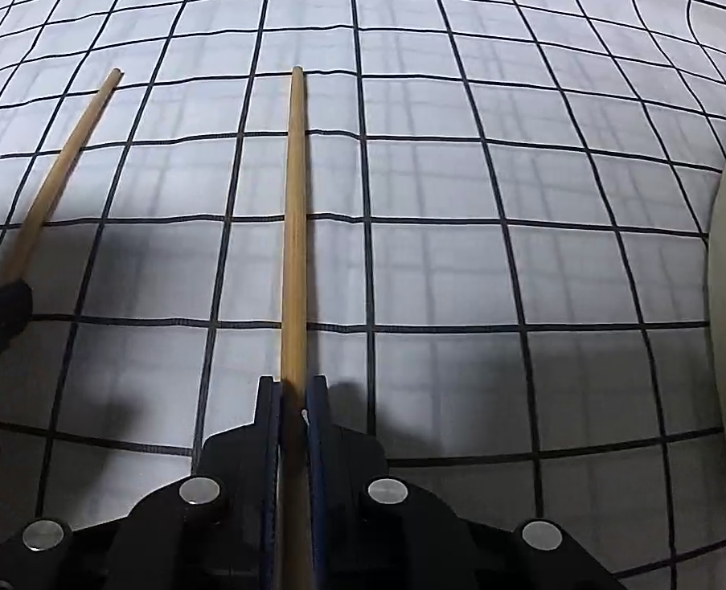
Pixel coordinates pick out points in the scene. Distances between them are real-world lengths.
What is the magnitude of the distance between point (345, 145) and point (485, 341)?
88 millimetres

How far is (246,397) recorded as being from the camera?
13.3 centimetres

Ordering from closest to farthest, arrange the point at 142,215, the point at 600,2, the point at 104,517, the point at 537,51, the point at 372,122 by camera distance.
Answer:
the point at 104,517, the point at 142,215, the point at 372,122, the point at 537,51, the point at 600,2

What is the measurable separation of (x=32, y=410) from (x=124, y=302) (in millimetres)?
47

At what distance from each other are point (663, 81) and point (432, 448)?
234 millimetres

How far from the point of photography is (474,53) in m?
0.212

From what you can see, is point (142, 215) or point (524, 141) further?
point (524, 141)

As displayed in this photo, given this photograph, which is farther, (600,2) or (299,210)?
(600,2)

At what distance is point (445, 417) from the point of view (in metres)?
0.134

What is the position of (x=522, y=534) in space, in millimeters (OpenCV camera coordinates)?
(27, 38, 70)

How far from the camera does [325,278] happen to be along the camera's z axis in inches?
5.99

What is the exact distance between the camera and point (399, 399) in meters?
0.136

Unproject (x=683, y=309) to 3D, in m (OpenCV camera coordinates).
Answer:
(0.119, 0.006, 0.154)

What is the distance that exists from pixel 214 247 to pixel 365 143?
69 millimetres

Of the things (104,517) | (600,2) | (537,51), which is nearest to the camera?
(104,517)

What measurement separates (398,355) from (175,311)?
6.9cm

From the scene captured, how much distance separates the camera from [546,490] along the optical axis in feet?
0.410

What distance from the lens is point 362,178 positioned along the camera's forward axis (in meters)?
0.172

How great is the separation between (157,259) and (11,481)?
3.46 inches

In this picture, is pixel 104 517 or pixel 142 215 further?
pixel 142 215

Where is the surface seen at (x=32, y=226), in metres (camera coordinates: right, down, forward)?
(-0.124, -0.026, 0.156)

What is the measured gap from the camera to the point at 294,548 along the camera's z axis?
0.358ft

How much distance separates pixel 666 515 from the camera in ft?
0.395
